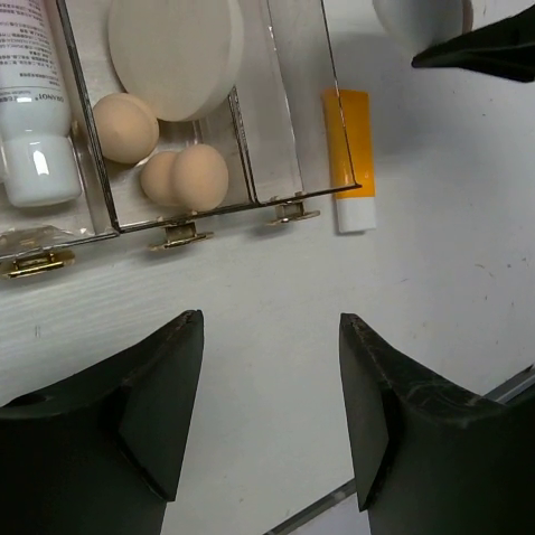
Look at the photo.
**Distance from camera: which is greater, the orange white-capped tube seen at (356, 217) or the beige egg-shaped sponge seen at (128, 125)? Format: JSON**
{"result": "orange white-capped tube"}

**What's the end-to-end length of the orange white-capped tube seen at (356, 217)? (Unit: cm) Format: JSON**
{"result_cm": 11.6}

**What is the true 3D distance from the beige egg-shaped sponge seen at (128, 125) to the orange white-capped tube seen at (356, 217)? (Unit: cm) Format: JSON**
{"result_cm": 19.2}

